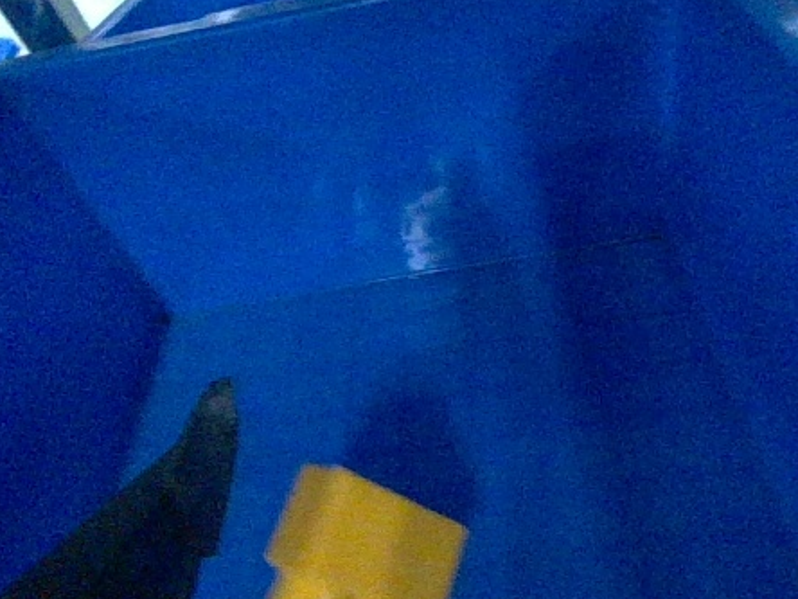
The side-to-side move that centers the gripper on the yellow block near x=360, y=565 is 4.1 centimetres to the left.
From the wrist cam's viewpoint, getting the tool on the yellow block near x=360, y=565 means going down.
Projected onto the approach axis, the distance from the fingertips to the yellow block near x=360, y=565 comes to 8.7 centimetres.
